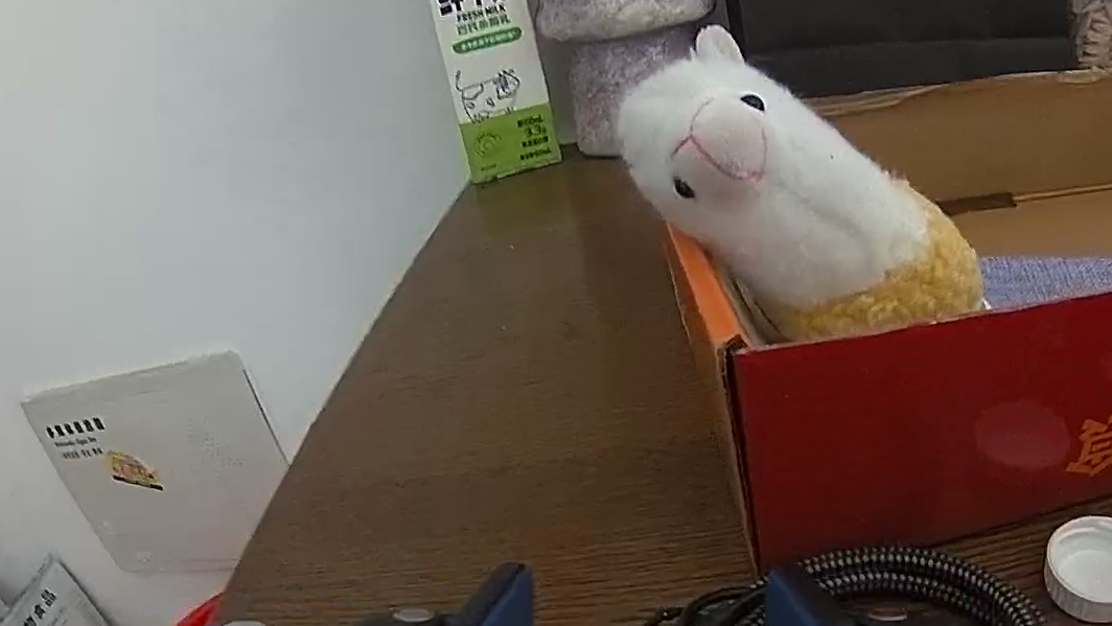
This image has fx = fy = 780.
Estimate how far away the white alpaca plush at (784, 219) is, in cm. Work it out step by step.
True span ≈ 4.6 cm
Edges: (732, 273), (854, 148)
Apparent span = √((854 - 732)² + (273 - 148)²) = 175 px
Depth = focal length · true span / apparent span = 780 · 4.6 / 175 = 20.5 cm
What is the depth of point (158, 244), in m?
0.719
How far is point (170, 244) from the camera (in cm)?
72.1
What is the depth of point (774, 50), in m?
0.517
